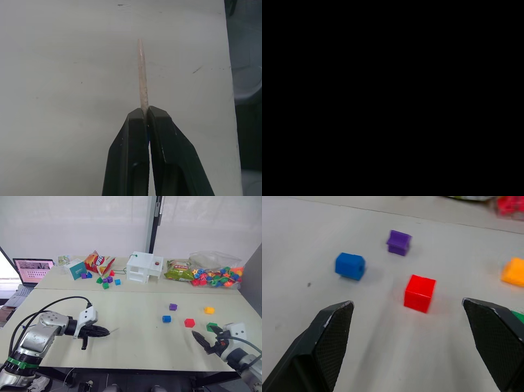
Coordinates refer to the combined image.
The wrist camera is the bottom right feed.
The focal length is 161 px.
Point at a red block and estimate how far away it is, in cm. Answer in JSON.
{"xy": [419, 293], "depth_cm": 16.7}
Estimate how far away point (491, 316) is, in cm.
7.3
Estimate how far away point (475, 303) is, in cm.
8.7
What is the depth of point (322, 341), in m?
0.061
